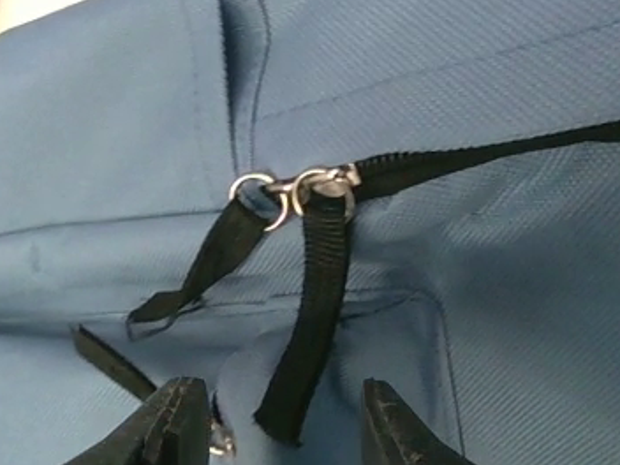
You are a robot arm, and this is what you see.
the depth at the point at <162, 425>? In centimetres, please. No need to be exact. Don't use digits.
eleven centimetres
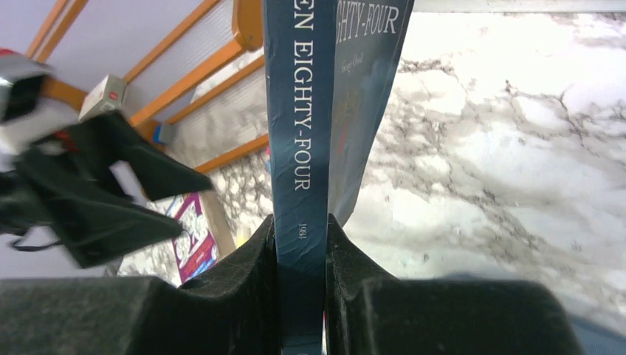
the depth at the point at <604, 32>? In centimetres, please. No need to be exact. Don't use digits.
thirty centimetres
